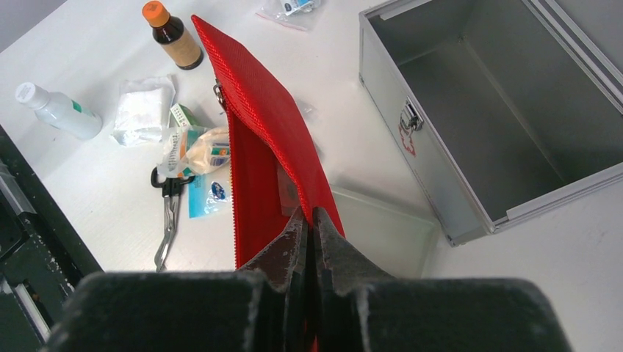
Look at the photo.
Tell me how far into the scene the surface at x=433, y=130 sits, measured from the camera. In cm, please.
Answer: 28 cm
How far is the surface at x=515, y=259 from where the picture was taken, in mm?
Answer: 344 mm
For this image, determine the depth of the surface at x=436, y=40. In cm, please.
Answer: 42 cm
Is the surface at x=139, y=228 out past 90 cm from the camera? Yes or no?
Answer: no
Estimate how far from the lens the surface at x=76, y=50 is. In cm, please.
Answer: 52 cm
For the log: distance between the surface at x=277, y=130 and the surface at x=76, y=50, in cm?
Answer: 58 cm
